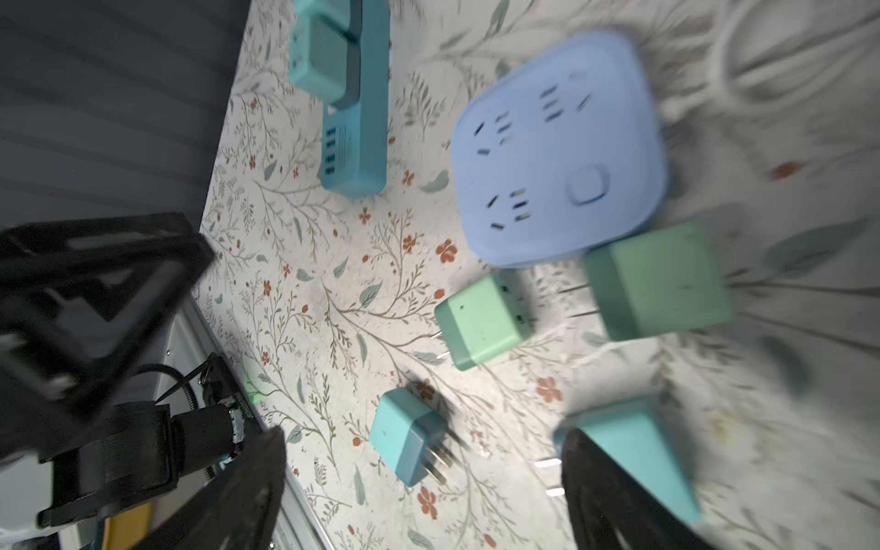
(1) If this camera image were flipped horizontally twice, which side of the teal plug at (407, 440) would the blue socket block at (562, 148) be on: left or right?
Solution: right
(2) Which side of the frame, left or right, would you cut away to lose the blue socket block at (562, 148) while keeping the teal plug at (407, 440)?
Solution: right
